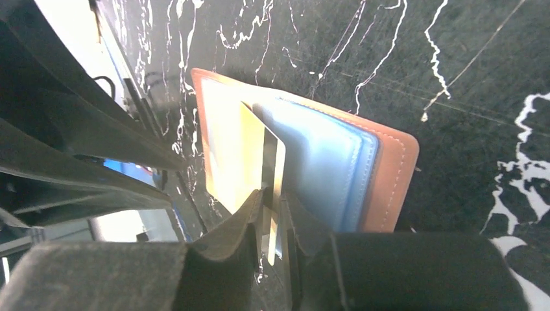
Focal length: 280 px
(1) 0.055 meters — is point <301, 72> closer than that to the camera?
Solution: no
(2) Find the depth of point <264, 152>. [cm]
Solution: 14.8 centimeters.
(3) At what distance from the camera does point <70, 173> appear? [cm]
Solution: I'd say 13.7 centimeters.
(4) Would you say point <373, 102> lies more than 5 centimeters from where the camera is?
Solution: yes
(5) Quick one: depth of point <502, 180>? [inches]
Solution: It's about 3.0 inches away.
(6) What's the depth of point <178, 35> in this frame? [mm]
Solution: Around 240 millimeters.
